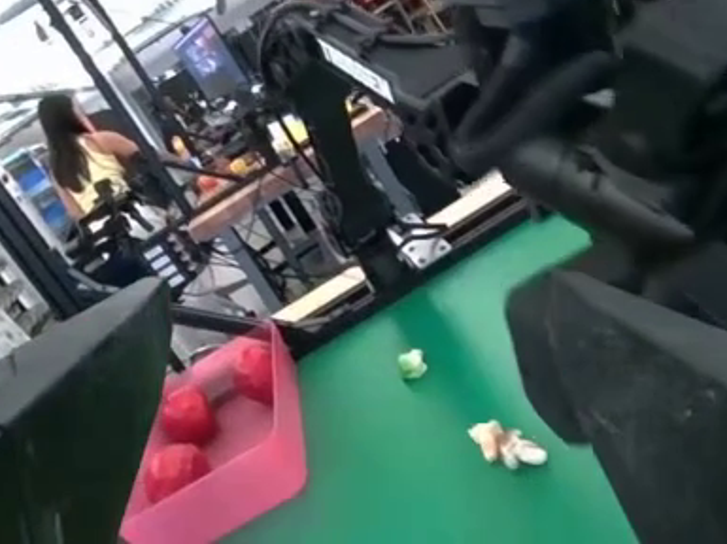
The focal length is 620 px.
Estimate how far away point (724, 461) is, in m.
0.062
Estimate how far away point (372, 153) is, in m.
2.456
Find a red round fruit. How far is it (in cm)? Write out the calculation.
Position in the image: (180, 465)
Endpoints: (144, 484), (201, 451)
Span in the image = sqrt((201 - 144)^2 + (484 - 451)^2) = 66 px
Physical span ≈ 6.5 cm
Distance = focal length * physical span / span in the image = 620 * 6.5 / 66 = 61.1 cm
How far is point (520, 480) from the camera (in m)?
0.443
